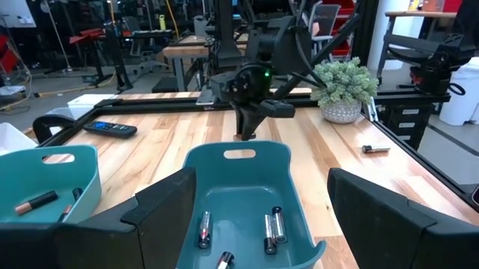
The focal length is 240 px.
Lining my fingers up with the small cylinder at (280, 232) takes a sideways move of 3.6 centimeters to the right.
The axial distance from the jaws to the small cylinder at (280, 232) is 14.1 centimeters.
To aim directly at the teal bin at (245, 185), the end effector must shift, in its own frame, down.
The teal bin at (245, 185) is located 27.9 centimeters from the end effector's fingertips.
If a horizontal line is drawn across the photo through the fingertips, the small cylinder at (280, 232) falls below it.
